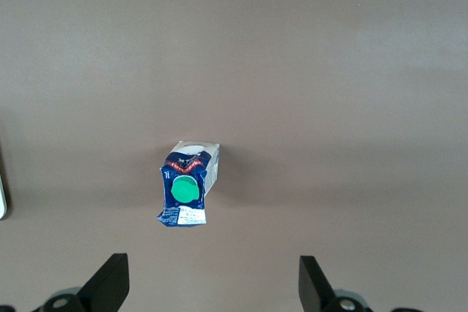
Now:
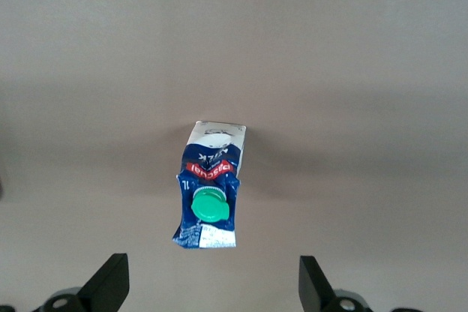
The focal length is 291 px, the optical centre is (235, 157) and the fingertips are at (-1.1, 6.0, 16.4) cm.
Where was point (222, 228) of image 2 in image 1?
[195, 208]
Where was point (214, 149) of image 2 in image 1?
[190, 155]
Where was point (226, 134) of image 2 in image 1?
[201, 145]
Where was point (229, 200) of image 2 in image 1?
[199, 185]
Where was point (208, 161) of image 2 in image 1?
[185, 163]
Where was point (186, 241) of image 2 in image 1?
[167, 219]
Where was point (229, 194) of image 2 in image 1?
[199, 182]
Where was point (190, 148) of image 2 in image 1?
[172, 155]
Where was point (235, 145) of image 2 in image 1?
[206, 152]
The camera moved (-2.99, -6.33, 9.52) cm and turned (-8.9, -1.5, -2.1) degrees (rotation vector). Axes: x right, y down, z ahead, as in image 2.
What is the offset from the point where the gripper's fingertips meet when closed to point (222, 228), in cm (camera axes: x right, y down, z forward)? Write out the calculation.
Same point in image 1: (195, 208)
Lens distortion: small
Without the rotation = (195, 208) rotated by (8.9, 1.5, 2.1) degrees = (202, 161)
Disparity in y = 161 - 228 = -67 px
Pixels from centre = 161 - 157 = 4 px
Depth = (focal length · move down - pixels from centre · move ahead) / disparity = (291 · (-6.33) - 4 · 9.52) / (-67) = (-1842.03 - 38.08) / (-67) = -1880.11 / (-67) = 28.1 cm
Right of the camera = (x - centre x) · depth / focal length = (222 - 235) · 28.1 / 291 = -1.3 cm
Down from the camera = (y - centre y) · depth / focal length = (228 - 157) · 28.1 / 291 = 6.9 cm
Offset = (right, down, depth) - fingertips = (-1.3, 6.9, 28.1) - (-1.1, 6.0, 16.4) = (-0.2, 0.9, 11.7) cm
Would closing now pinch that exact spot? no
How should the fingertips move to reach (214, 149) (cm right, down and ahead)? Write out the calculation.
Same point in image 1: (190, 155)
Lens distortion: small
Without the rotation = (190, 155) rotated by (8.9, 1.5, 2.1) degrees = (198, 108)
Disparity in y = 108 - 149 = -41 px
Pixels from centre = 108 - 157 = -49 px
Depth = (focal length · move down - pixels from centre · move ahead) / disparity = (291 · (-6.33) - (-49) · 9.52) / (-41) = (-1842.03 - (-466.48)) / (-41) = -1375.55 / (-41) = 33.5 cm
Right of the camera = (x - centre x) · depth / focal length = (214 - 235) · 33.5 / 291 = -2.4 cm
Down from the camera = (y - centre y) · depth / focal length = (149 - 157) · 33.5 / 291 = -0.9 cm
Offset = (right, down, depth) - fingertips = (-2.4, -0.9, 33.5) - (-1.1, 6.0, 16.4) = (-1.3, -6.9, 17.1) cm
Would closing now pinch that exact spot? no
